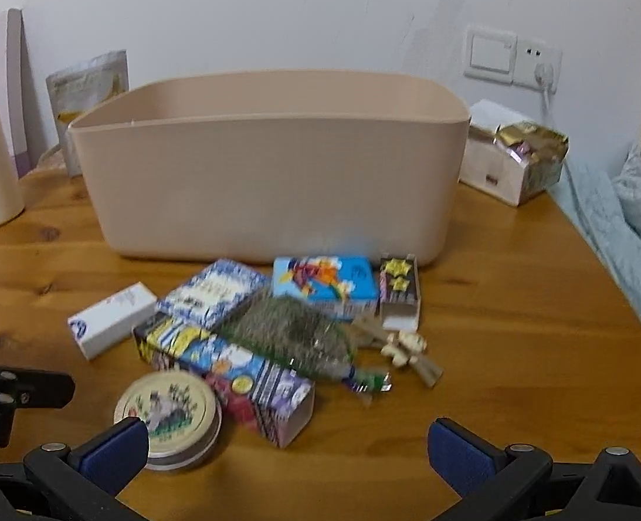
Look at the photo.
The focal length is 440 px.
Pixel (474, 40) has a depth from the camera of 25 in.
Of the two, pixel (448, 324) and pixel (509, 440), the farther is pixel (448, 324).
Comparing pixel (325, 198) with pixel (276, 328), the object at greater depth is pixel (325, 198).
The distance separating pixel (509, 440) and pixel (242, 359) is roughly 6 in.
